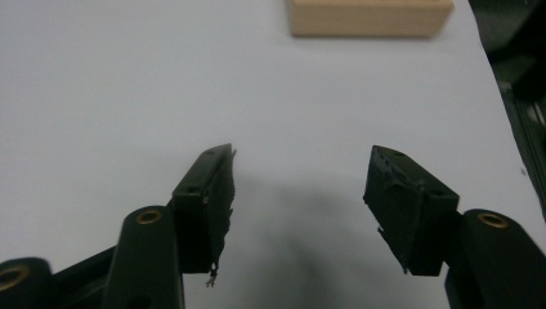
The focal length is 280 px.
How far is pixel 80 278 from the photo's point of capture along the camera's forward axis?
0.061 metres

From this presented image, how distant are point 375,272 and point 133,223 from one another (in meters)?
0.104

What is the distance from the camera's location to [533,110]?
1.110 meters

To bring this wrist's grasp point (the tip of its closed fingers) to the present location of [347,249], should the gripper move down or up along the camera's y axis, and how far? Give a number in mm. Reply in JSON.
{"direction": "down", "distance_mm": 37}

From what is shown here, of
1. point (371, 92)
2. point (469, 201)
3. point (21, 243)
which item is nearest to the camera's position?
point (21, 243)

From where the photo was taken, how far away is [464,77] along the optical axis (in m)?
0.205

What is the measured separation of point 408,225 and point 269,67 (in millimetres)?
155

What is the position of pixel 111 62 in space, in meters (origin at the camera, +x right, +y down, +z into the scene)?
(-0.113, -0.064, 0.195)

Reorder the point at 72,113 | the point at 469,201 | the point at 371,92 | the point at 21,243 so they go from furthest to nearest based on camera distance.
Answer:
1. the point at 371,92
2. the point at 72,113
3. the point at 469,201
4. the point at 21,243

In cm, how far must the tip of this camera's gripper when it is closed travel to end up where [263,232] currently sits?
3.8

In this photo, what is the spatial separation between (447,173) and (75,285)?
172 mm

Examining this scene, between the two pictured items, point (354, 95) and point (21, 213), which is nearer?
point (21, 213)

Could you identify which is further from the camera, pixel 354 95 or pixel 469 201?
pixel 354 95

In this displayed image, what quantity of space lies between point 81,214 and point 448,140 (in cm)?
20.5

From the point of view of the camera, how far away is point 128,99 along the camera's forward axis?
176 mm

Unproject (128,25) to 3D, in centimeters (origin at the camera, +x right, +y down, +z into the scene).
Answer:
(-11.5, -10.3, 22.2)

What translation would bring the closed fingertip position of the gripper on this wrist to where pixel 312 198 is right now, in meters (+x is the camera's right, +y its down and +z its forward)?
(0.011, 0.016, 0.031)

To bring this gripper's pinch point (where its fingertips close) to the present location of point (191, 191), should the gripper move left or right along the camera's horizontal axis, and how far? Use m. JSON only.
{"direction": "left", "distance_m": 0.030}

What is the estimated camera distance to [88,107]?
17.1cm

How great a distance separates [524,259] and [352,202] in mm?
89

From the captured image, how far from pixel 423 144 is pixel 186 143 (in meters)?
0.139

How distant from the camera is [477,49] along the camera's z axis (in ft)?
0.739

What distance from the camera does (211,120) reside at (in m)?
0.169

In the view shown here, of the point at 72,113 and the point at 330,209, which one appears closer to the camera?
the point at 330,209

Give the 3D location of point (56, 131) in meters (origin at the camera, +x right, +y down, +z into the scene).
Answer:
(-0.124, -0.013, 0.159)

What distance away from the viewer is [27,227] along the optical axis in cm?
12.7

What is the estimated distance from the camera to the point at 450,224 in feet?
0.228
